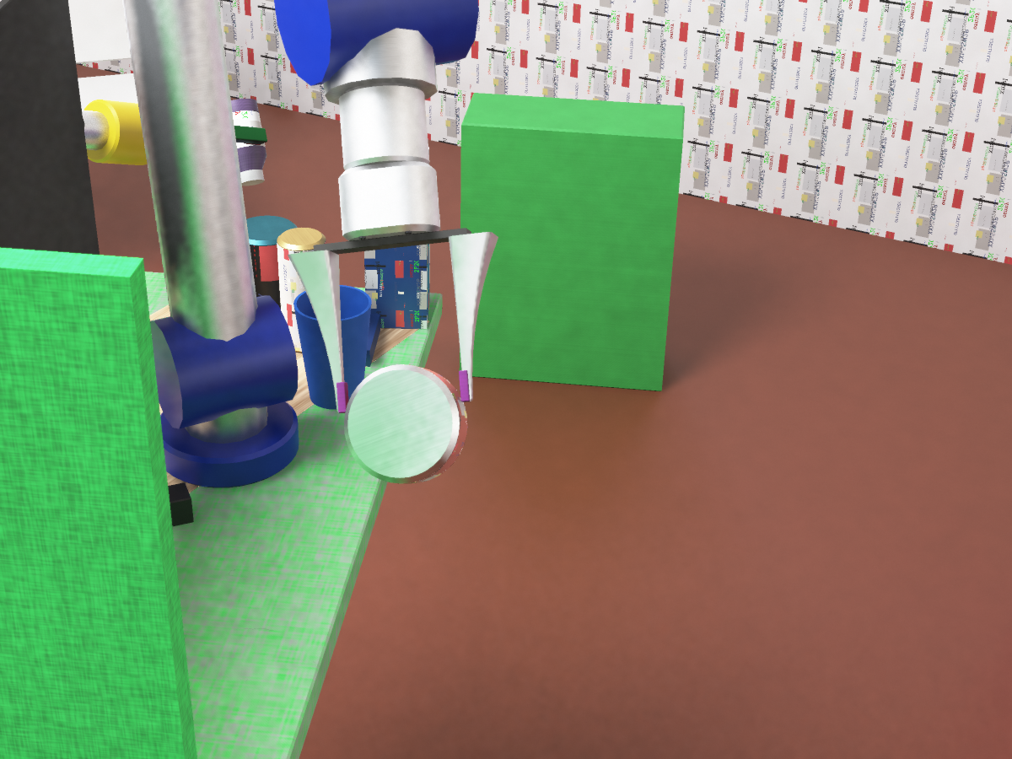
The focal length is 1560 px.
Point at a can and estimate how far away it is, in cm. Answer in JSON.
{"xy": [405, 424], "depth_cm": 110.7}
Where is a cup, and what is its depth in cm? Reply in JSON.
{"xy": [351, 341], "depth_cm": 160.1}
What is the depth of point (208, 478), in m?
1.509
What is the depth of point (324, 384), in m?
1.628
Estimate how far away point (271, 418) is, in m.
1.563
